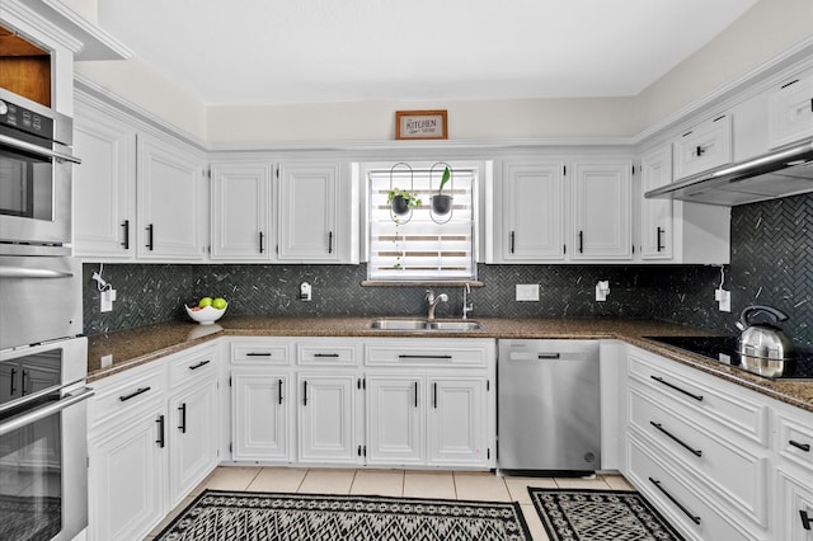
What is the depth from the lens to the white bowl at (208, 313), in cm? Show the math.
Edge pixels: (185, 308), (226, 309)
Actual size across the view ~ 28.7 cm
Size in pixels = sqrt((226 - 185)**2 + (309 - 308)**2) = 41 px
Focal length ~ 440 px
Depth = focal length * actual size / size in pixels = 440 * 28.7 / 41 = 308.0 cm
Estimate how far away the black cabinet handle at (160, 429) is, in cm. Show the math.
Edge pixels: (160, 415), (160, 448)
Actual size across the view ~ 16.1 cm
Size in pixels = 448 - 415 = 33 px
Depth = focal length * actual size / size in pixels = 440 * 16.1 / 33 = 214.7 cm
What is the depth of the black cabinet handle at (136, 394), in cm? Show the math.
Edge pixels: (119, 400), (150, 386)
Actual size across the view ~ 15.2 cm
Size in pixels = sqrt((150 - 119)**2 + (400 - 386)**2) = 34 px
Depth = focal length * actual size / size in pixels = 440 * 15.2 / 34 = 196.7 cm
